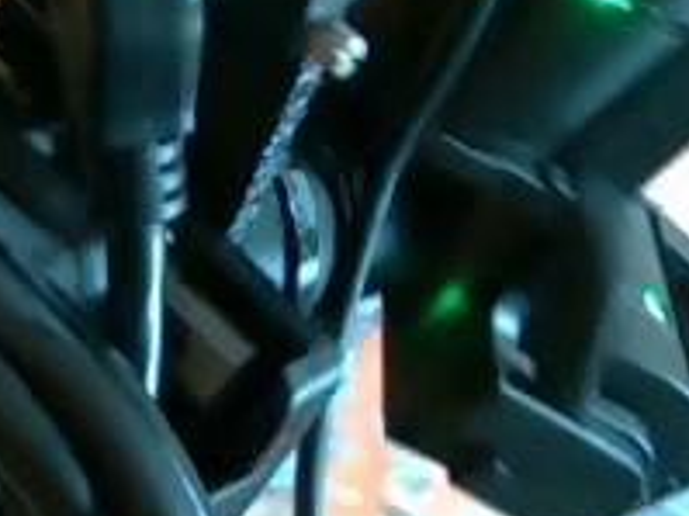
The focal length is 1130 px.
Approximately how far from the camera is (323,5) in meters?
0.124

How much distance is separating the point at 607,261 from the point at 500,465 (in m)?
0.046

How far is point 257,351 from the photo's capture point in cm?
14.3

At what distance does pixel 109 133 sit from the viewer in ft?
0.335

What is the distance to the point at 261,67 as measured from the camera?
13.0 cm

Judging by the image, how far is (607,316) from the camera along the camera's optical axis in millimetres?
221

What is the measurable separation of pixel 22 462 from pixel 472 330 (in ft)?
0.491

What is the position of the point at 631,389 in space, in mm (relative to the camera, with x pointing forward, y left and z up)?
(230, -57, -27)

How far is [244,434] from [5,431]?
6.0 centimetres

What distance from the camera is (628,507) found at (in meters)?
0.239

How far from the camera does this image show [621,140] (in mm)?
220

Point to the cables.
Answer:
(15, 368)

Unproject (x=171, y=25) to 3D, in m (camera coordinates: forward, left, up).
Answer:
(0.099, 0.015, 0.020)

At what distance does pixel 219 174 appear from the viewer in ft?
0.482
